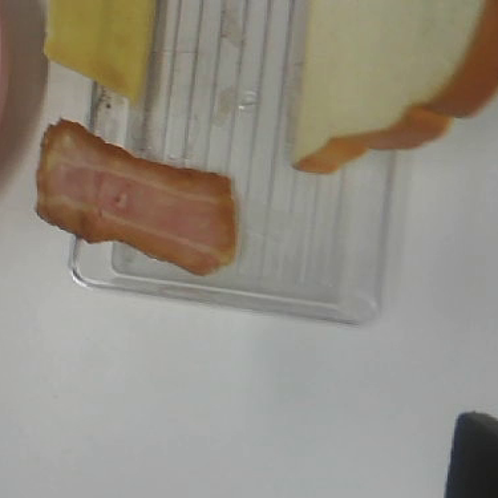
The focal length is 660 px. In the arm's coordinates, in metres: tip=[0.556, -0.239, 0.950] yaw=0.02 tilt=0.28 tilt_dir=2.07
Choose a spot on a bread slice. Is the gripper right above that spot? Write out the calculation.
Bread slice: at (388, 68)
Where the gripper would land: (235, 309)
Offset right in the picture ≈ 0.056 m
Offset up in the picture ≈ 0.099 m
Picture right, in the arm's axes = (cos(yaw), sin(yaw)) = (cos(0.02), sin(0.02)) = (1.000, 0.020)
Picture up, in the arm's axes = (-sin(yaw), cos(yaw)) = (-0.020, 1.000)
Move = offset right × picture right + offset up × picture up = 0.056 × (1.000, 0.020) + 0.099 × (-0.020, 1.000) = (0.054, 0.100) m
New position = tip + move = (0.556, -0.239) + (0.054, 0.100) = (0.610, -0.139) m
Length of the move = √(0.054² + 0.100²) = 0.114 m
Lined up (within 0.02 m)? 0.114 ≥ 0.02, so no
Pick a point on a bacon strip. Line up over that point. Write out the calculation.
Bacon strip: at (137, 199)
Where the gripper would land: (235, 309)
Offset right in the picture ≈ -0.043 m
Offset up in the picture ≈ 0.053 m
Picture right, in the arm's axes = (cos(yaw), sin(yaw)) = (cos(0.02), sin(0.02)) = (1.000, 0.020)
Picture up, in the arm's axes = (-sin(yaw), cos(yaw)) = (-0.020, 1.000)
Move = offset right × picture right + offset up × picture up = -0.043 × (1.000, 0.020) + 0.053 × (-0.020, 1.000) = (-0.044, 0.052) m
New position = tip + move = (0.556, -0.239) + (-0.044, 0.052) = (0.512, -0.187) m
Length of the move = √((-0.044)² + 0.052²) = 0.068 m
Lined up to begin with (within 0.02 m)? 0.068 ≥ 0.02, so no
